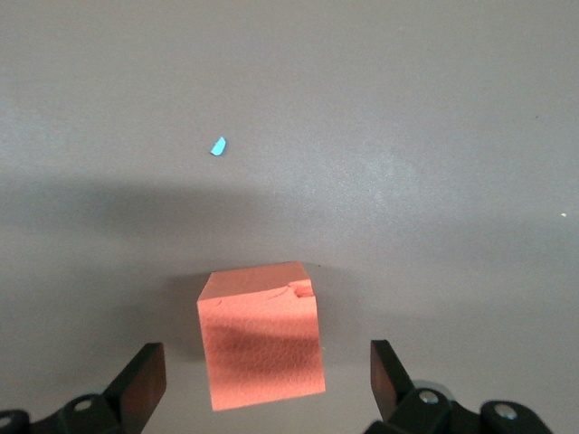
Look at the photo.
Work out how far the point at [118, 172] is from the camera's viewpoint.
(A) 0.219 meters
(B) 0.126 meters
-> A
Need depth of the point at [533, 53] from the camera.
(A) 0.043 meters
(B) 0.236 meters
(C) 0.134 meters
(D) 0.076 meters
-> B
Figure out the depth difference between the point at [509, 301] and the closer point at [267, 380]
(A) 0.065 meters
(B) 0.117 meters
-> A
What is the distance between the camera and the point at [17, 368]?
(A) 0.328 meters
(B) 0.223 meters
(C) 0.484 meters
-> B
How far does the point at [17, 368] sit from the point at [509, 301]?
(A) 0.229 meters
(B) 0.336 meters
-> B
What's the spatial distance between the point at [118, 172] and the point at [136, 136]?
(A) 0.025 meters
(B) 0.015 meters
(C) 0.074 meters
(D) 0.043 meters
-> A
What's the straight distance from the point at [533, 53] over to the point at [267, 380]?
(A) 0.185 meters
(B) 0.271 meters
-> B
